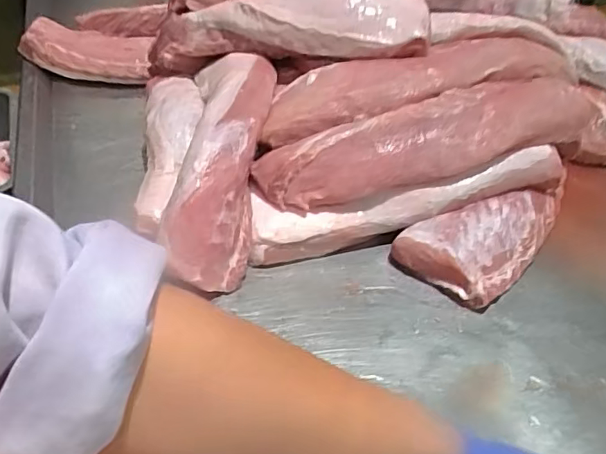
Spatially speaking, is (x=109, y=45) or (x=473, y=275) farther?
(x=109, y=45)

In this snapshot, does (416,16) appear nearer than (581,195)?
Yes

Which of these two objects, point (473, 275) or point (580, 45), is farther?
point (580, 45)

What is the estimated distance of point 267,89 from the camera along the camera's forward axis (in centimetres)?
78.2

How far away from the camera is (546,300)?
0.70 m

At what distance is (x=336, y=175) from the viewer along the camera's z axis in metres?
0.72

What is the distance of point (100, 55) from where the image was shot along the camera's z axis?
104.6cm

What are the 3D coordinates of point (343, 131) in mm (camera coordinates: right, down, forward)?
(53, -126, 731)

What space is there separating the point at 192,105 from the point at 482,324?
50.5 centimetres

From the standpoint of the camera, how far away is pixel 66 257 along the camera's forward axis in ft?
0.81

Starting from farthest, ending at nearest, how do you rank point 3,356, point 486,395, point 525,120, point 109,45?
point 109,45
point 525,120
point 486,395
point 3,356

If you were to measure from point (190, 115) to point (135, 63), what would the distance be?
321 mm

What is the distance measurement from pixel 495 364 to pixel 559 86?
1.390 ft

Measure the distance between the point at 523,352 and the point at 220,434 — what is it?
0.47m

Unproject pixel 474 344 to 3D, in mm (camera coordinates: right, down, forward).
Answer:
(200, 137, 645)

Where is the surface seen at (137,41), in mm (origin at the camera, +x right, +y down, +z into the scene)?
(-318, -356, 1065)

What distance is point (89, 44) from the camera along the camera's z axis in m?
1.06

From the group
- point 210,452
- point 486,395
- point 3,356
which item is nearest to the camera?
point 3,356

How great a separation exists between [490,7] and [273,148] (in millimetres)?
441

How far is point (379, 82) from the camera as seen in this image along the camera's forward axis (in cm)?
75.5

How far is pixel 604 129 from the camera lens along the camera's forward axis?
902mm

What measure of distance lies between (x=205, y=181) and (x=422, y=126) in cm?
29.6

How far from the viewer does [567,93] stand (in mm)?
797
